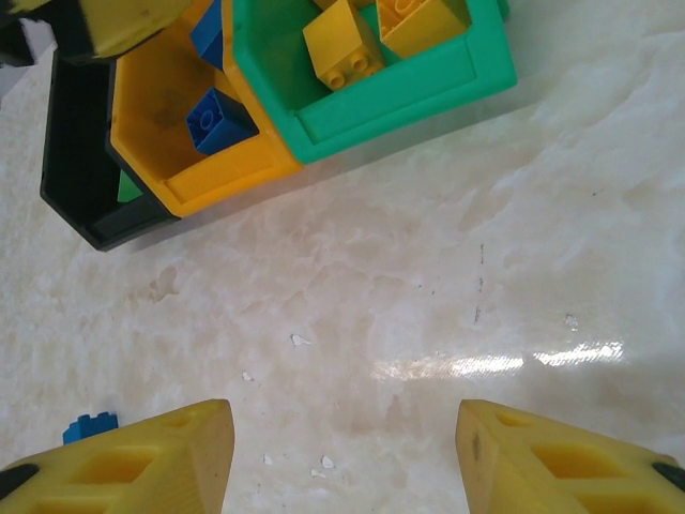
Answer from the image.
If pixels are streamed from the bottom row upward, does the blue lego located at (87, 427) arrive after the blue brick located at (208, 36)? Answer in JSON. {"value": "no"}
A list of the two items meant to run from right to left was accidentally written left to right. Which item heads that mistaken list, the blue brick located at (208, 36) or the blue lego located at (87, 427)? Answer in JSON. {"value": "the blue lego"}
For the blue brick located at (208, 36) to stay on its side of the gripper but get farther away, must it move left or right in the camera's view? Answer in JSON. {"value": "left"}
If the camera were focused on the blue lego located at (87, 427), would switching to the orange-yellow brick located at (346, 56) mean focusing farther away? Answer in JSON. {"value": "no"}
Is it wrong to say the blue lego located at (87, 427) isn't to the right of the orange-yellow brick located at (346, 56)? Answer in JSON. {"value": "no"}
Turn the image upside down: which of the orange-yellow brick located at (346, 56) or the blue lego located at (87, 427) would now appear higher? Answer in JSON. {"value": "the blue lego"}
